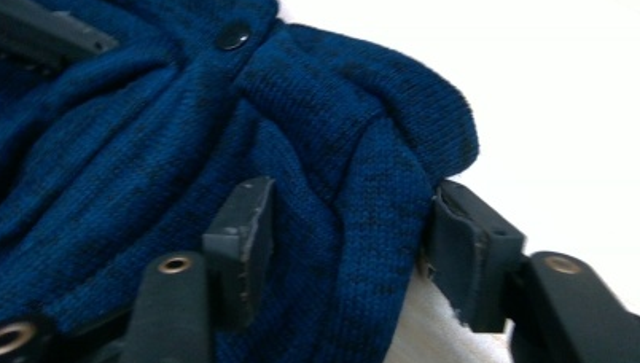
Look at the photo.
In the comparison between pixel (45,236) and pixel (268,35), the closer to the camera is pixel (45,236).
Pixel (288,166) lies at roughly 95 millimeters from the camera.
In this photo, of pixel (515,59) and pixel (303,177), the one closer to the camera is pixel (303,177).
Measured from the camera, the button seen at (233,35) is 109 millimeters away.
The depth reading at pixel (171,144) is 92 millimeters.
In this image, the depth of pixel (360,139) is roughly 91 millimeters.
